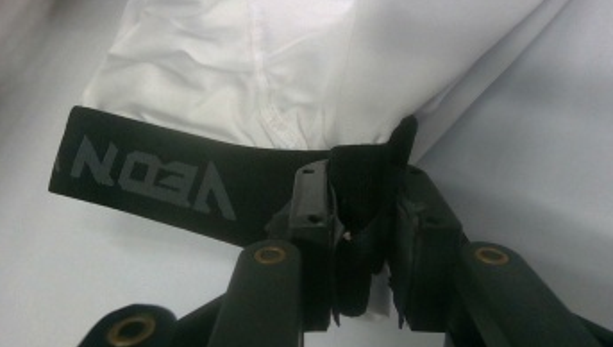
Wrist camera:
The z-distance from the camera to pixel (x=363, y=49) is 12.4cm.
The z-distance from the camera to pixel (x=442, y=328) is 7.6cm.
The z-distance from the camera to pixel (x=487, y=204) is 12.3cm.
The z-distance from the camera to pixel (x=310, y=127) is 12.9cm.
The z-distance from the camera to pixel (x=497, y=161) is 12.5cm.
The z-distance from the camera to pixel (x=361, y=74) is 12.0cm.
